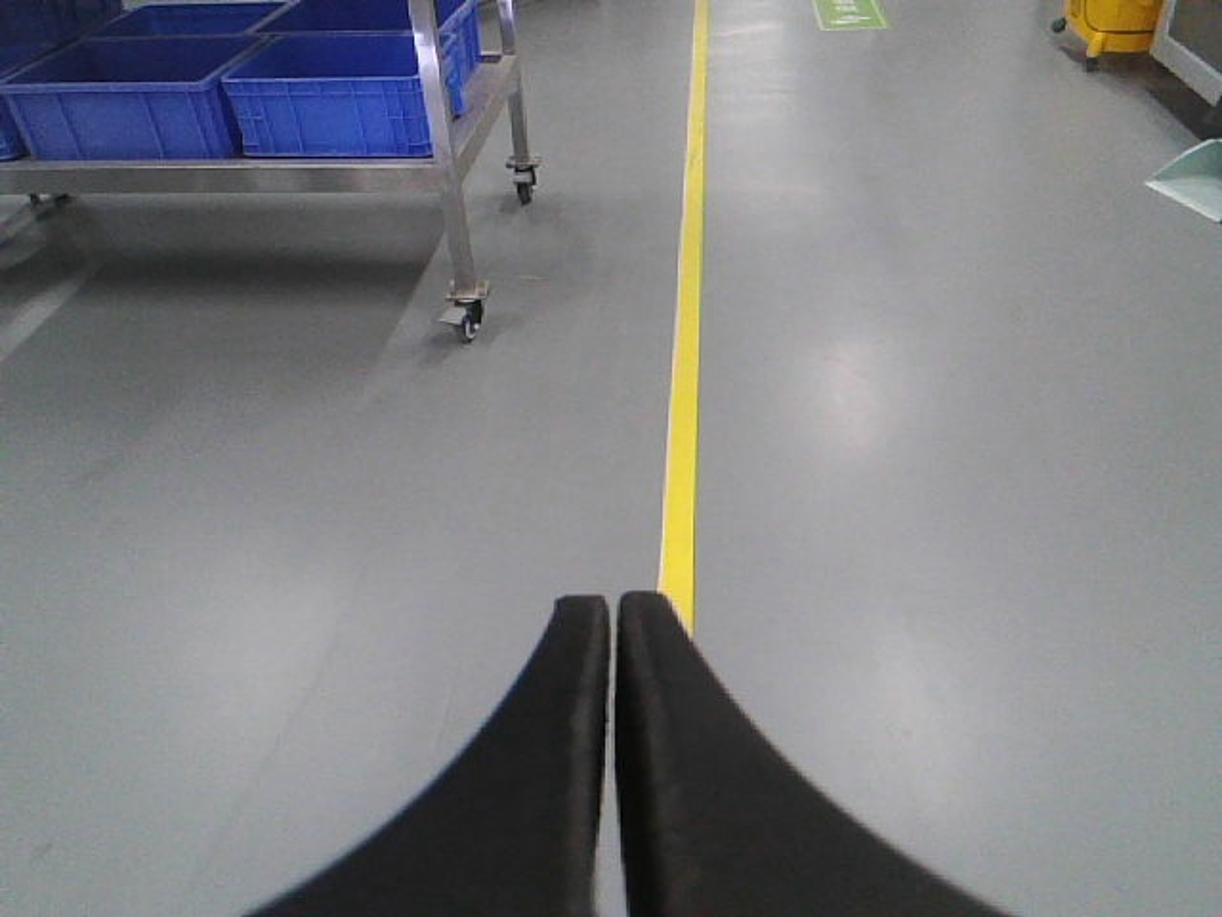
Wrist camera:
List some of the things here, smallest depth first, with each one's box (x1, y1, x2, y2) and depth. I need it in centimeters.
- blue plastic crate: [223, 34, 432, 157]; 189.1 cm
- blue plastic crate: [0, 36, 260, 160]; 193.5 cm
- metal rolling cart: [0, 0, 540, 342]; 199.1 cm
- blue plastic crate: [0, 42, 53, 160]; 215.4 cm

